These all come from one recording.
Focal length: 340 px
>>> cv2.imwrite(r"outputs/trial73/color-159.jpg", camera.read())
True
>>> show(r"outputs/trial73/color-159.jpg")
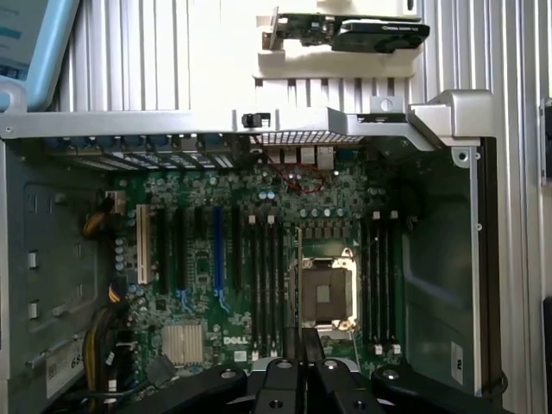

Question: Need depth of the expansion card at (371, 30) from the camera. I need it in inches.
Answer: 12.9

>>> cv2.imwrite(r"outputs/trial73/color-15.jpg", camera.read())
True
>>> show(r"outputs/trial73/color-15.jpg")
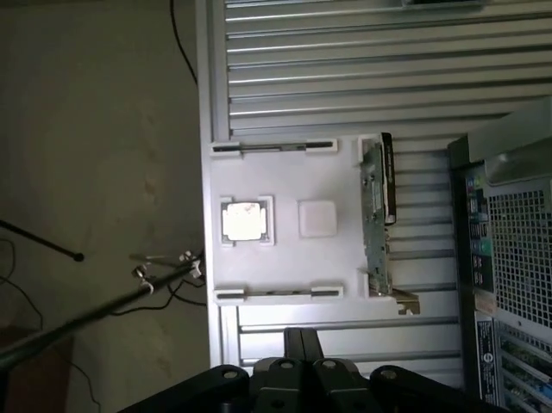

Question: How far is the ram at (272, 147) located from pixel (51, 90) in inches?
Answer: 54.6

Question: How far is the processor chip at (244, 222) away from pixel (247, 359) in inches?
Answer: 6.5

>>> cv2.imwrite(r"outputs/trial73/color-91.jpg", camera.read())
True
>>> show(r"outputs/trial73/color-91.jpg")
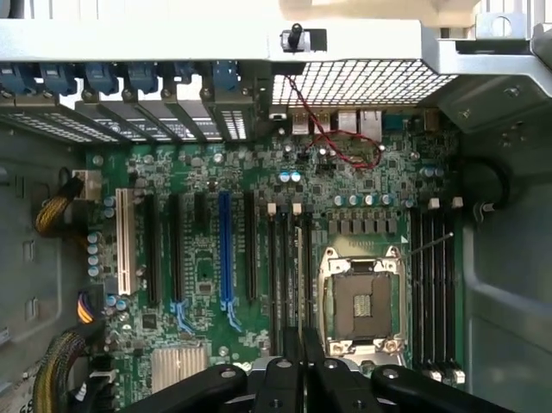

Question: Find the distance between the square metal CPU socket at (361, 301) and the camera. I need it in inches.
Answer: 11.6

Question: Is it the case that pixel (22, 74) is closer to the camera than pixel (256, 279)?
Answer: Yep.

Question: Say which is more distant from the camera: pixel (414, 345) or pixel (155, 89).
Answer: pixel (414, 345)

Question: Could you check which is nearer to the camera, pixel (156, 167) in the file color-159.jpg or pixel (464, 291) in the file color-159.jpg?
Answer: pixel (464, 291) in the file color-159.jpg

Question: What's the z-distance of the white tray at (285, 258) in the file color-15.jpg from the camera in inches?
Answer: 15.7

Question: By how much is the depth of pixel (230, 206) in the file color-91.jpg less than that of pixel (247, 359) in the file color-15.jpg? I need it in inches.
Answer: 4.7

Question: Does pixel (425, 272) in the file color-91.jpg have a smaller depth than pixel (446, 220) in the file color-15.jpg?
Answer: Yep.

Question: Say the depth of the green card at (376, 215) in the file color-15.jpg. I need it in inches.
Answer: 13.3

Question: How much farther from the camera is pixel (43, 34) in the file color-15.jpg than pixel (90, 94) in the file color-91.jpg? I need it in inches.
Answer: 47.1

